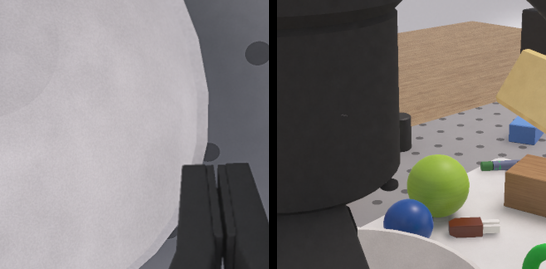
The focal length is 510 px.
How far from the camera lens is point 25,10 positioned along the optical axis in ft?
0.600

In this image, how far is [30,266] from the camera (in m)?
0.197

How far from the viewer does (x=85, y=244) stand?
189 mm

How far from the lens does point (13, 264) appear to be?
0.200 meters

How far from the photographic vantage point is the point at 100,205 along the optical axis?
0.190m

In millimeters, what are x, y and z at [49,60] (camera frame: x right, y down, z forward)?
(-32, -28, 194)

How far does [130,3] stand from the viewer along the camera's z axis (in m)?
0.155

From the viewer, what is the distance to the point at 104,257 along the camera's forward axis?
18.0 centimetres

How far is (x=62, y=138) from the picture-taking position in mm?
205

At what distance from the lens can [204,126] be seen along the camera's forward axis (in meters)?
0.135
